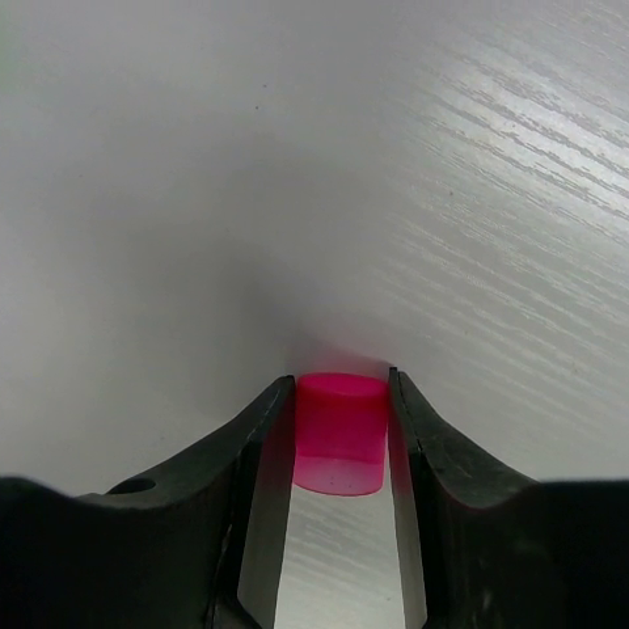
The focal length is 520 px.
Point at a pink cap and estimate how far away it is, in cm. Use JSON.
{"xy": [341, 406], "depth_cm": 13.8}
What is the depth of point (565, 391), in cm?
14.8
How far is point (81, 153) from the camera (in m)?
0.136
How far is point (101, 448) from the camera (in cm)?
15.9
